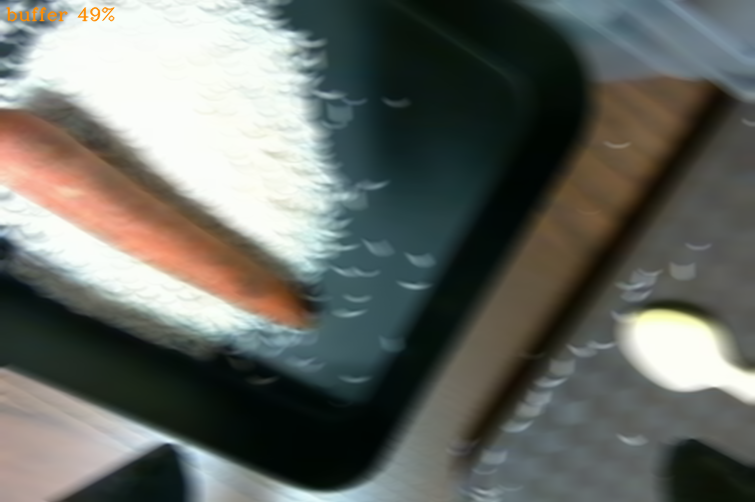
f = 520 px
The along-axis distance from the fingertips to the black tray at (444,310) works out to 11.3 centimetres.
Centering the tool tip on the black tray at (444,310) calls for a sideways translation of 0.9 centimetres to the right.
